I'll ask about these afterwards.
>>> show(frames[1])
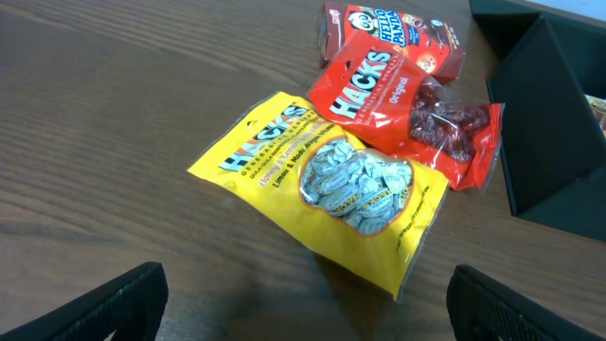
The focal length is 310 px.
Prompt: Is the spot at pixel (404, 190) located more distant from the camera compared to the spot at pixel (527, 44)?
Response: No

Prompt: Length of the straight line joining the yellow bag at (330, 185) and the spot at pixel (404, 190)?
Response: About 5 cm

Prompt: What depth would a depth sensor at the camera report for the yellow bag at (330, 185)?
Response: About 19 cm

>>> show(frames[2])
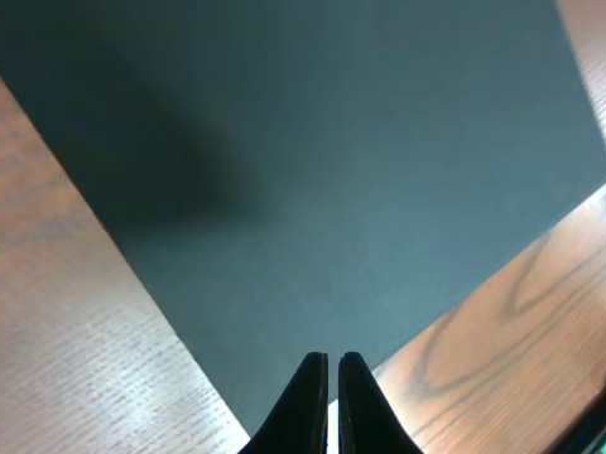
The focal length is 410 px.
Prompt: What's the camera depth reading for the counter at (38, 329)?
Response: About 21 cm

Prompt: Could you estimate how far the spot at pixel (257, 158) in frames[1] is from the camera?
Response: About 21 cm

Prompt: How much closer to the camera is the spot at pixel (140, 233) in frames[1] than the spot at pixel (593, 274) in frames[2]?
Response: 15 cm

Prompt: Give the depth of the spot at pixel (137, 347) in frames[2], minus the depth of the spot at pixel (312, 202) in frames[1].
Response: 3 cm

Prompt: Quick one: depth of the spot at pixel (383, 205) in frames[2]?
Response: About 17 cm

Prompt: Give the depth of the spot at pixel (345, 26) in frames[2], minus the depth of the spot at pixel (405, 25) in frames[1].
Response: -16 cm

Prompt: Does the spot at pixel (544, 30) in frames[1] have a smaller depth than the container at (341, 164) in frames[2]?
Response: No

